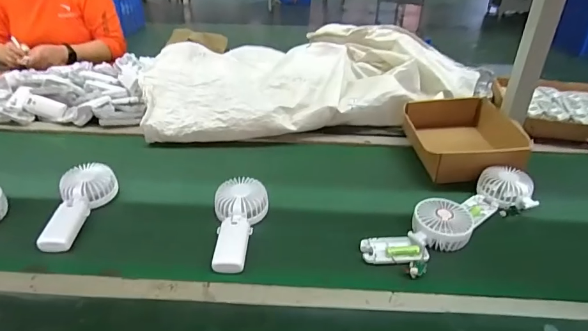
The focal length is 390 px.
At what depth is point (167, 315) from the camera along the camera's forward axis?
479mm

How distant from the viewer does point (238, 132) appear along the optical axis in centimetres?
83.2

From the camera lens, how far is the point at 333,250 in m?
0.726

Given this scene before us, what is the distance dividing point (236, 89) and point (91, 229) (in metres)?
0.423

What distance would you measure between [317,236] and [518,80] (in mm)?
491

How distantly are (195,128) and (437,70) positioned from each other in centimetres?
59.8

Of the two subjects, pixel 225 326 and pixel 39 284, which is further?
pixel 39 284

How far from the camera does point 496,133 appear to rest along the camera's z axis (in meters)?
0.802

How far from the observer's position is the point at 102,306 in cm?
49.2

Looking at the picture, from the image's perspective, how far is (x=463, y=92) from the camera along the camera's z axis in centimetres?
100.4

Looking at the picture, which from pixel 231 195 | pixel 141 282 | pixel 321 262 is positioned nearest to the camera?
pixel 141 282

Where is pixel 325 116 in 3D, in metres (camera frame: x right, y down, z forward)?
(0.068, -0.106, 0.839)

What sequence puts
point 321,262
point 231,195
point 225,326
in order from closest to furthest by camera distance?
point 225,326, point 231,195, point 321,262

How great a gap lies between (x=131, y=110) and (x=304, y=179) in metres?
0.435

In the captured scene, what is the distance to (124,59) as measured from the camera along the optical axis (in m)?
1.018

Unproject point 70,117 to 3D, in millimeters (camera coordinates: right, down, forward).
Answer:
(-511, -109, 887)

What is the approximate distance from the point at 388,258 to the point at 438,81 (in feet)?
1.802

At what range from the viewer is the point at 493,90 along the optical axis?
100.6 cm

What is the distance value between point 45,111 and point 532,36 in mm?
1035

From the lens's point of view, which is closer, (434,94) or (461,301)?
(461,301)

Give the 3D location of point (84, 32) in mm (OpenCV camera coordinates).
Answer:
(-699, -441, 1290)

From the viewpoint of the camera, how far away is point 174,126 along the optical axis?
0.828 metres

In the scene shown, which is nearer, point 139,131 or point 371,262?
point 371,262
